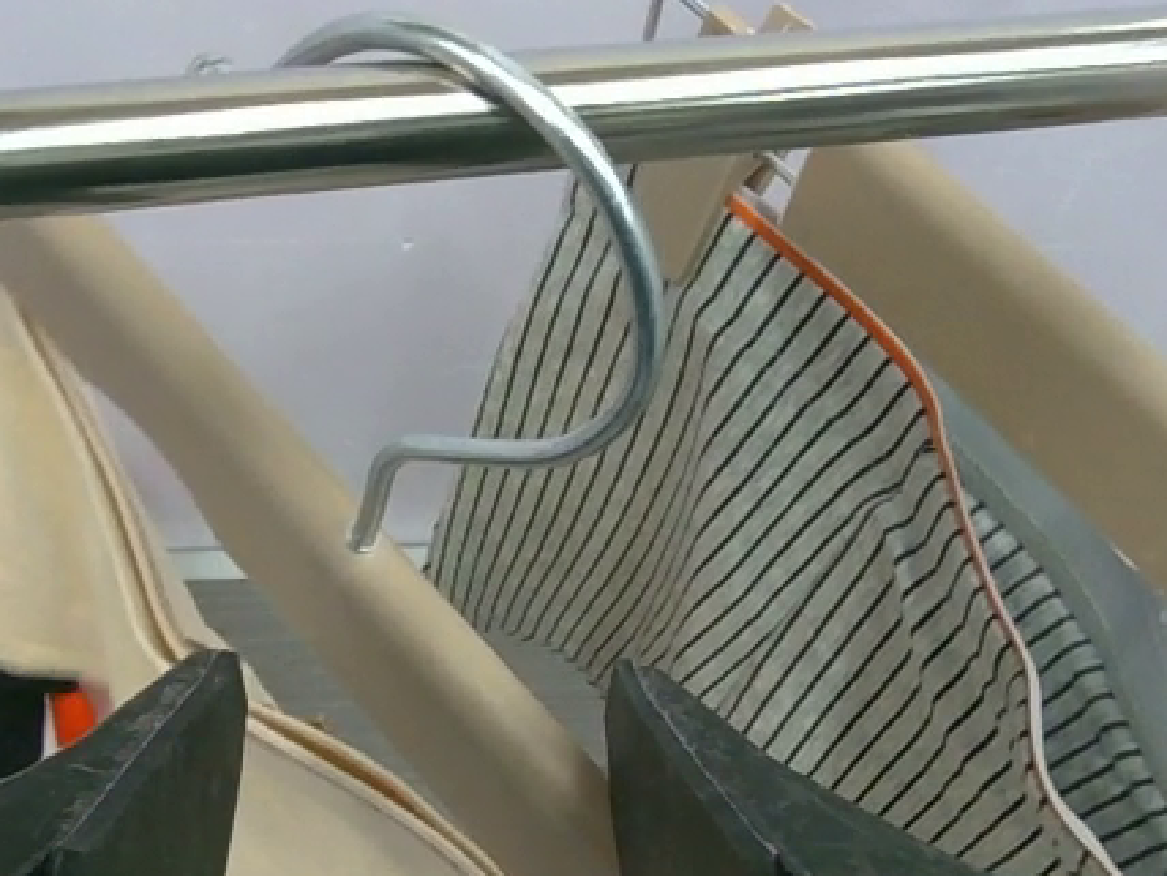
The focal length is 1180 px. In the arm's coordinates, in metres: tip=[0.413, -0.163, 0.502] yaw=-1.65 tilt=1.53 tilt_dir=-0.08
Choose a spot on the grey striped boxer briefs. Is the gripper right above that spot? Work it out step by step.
Grey striped boxer briefs: at (753, 541)
Going straight down, the gripper lands at: (415, 688)
Offset right in the picture ≈ 0.076 m
Offset up in the picture ≈ 0.077 m
Picture right, in the arm's axes = (cos(yaw), sin(yaw)) = (cos(-1.65), sin(-1.65)) = (-0.079, -0.997)
Picture up, in the arm's axes = (-sin(yaw), cos(yaw)) = (0.997, -0.079)
Move = offset right · picture right + offset up · picture up = 0.076 · (-0.079, -0.997) + 0.077 · (0.997, -0.079) = (0.071, -0.082) m
Target = tip + move = (0.413, -0.163) + (0.071, -0.082) = (0.484, -0.245) m
Distance to move = √(0.071² + (-0.082)²) = 0.108 m
Lined up (within 0.02 m)? 0.108 ≥ 0.02, so no
